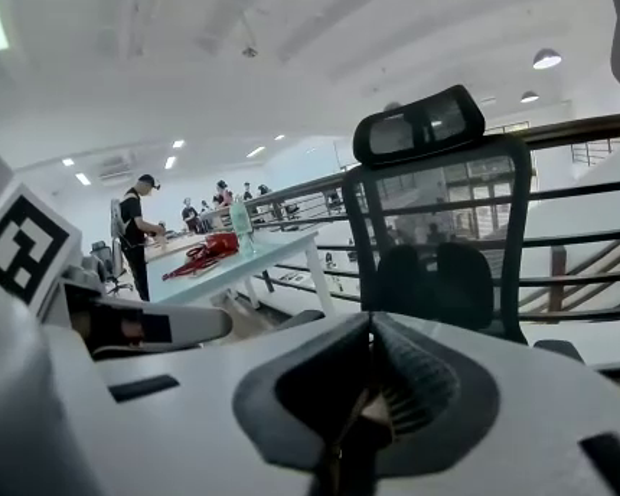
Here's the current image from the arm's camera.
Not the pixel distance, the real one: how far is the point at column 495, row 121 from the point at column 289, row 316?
approximately 5.68 m
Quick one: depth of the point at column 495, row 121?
approximately 3.23 m
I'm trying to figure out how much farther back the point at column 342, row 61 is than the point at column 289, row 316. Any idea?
approximately 1.43 m
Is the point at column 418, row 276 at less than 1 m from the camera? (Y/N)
Y
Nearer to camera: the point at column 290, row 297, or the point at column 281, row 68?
the point at column 290, row 297
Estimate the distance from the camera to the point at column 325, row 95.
approximately 4.09 m
